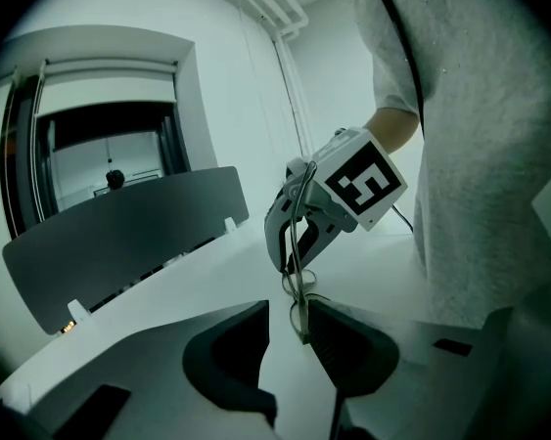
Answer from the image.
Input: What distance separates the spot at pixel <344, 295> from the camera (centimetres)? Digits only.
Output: 16.6
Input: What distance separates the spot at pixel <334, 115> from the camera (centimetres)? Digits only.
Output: 137.7
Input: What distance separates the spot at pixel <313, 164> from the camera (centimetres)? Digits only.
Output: 13.6
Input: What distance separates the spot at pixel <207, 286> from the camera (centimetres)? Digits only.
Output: 26.6
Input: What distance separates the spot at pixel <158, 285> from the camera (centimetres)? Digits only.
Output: 30.5
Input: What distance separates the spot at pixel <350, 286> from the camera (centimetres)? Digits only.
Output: 17.7
